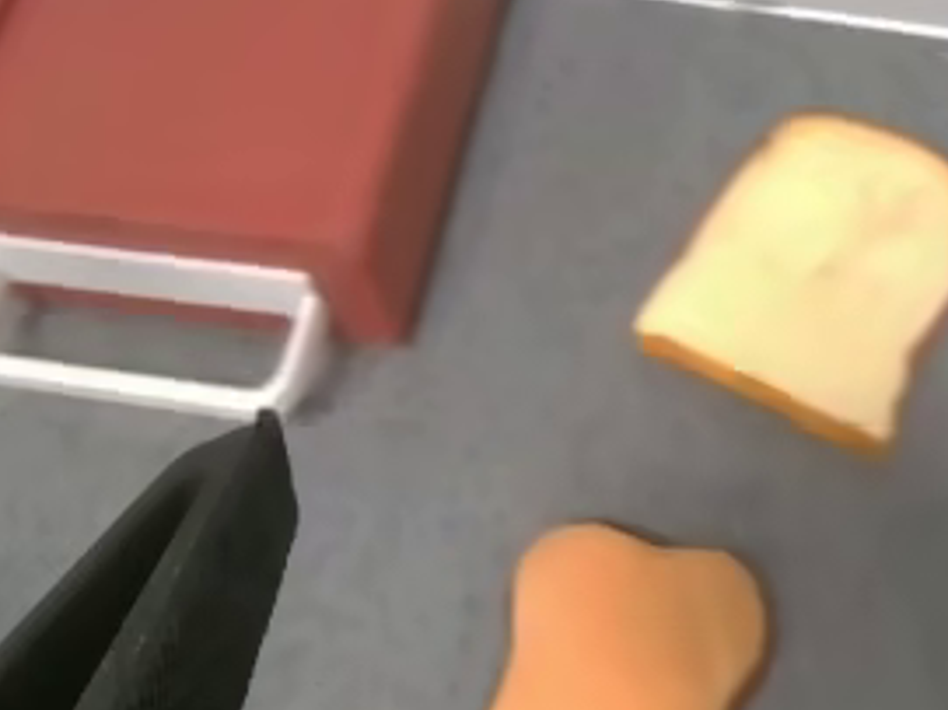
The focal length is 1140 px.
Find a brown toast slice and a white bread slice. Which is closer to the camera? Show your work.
Brown toast slice: pixel (613, 697), depth: about 39.8 cm
White bread slice: pixel (823, 281), depth: about 45.4 cm
Compare the depths: 39.8 < 45.4
Closer: brown toast slice
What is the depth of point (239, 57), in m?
0.447
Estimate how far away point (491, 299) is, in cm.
48.6
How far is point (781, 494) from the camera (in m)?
0.444
